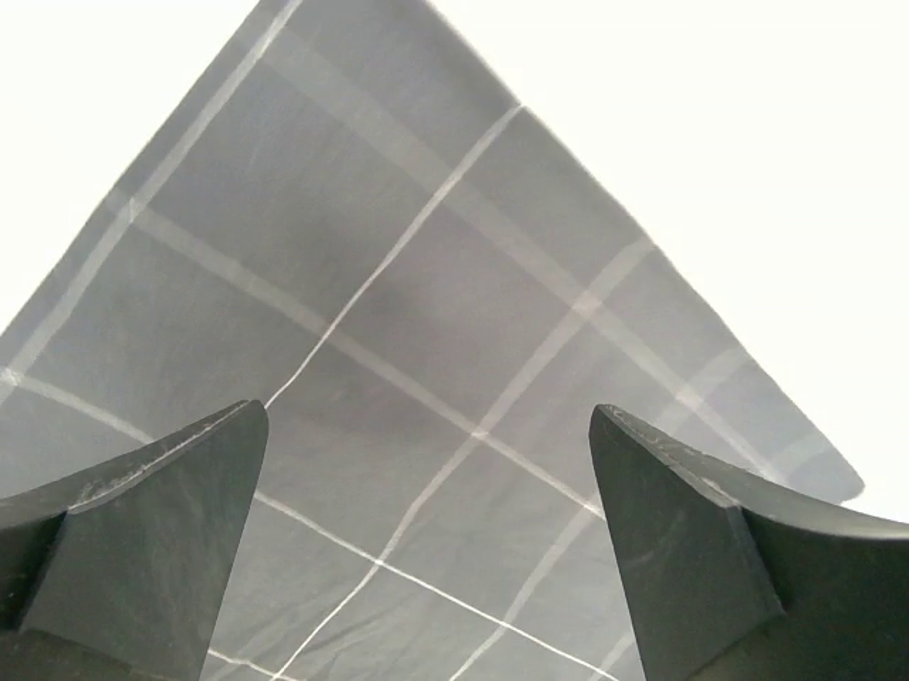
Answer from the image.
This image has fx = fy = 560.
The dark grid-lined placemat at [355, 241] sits 26.2 cm from the camera.
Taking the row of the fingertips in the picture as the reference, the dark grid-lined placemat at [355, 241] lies above it.
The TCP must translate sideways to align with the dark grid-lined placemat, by 3.9 cm left.
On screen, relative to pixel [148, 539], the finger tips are higher.
